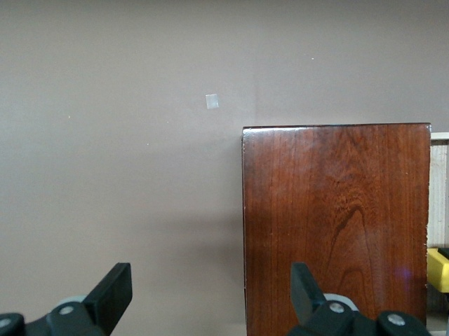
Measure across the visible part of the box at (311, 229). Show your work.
Actual span: about 25.5 cm
Opposite edges: (243, 231), (426, 227)
Span in the image = sqrt((426 - 243)^2 + (231 - 227)^2) = 183 px
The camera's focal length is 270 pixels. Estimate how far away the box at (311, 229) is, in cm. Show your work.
Distance = focal length * actual span / span in the image = 270 * 25.5 / 183 = 37.6 cm
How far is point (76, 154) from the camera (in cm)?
59.5
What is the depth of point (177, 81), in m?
0.578
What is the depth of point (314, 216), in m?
0.377
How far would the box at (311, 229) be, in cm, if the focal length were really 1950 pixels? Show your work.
Distance = focal length * actual span / span in the image = 1950 * 25.5 / 183 = 271.7 cm
